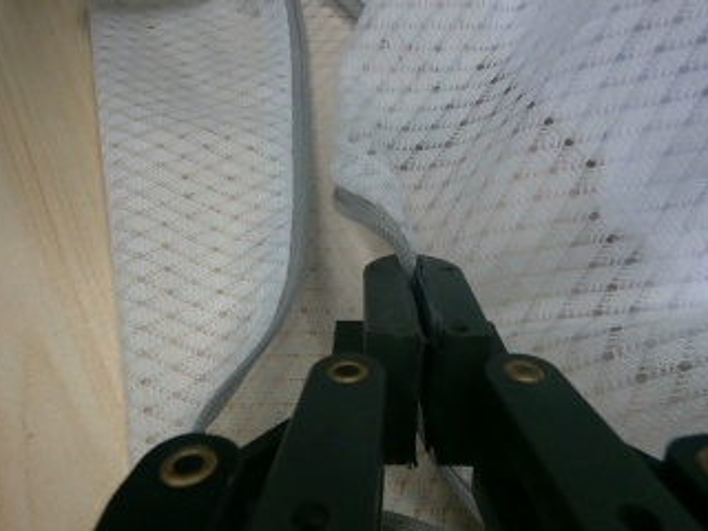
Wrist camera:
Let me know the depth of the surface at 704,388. 10.0 centimeters
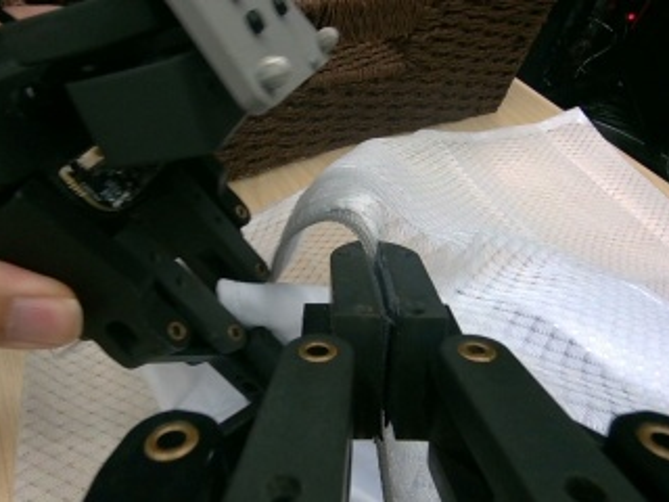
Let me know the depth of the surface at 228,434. 7.7 centimeters
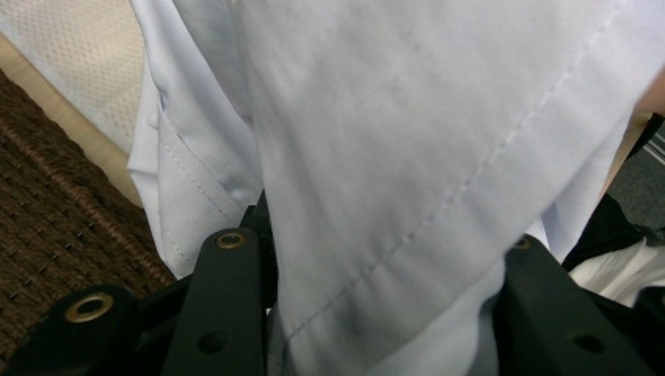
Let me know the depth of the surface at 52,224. 27.0 centimeters
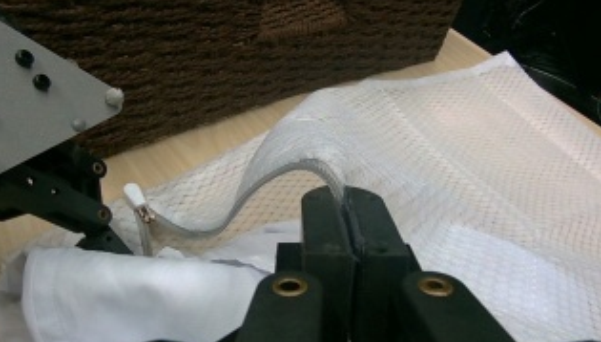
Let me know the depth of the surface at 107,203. 26.8 centimeters
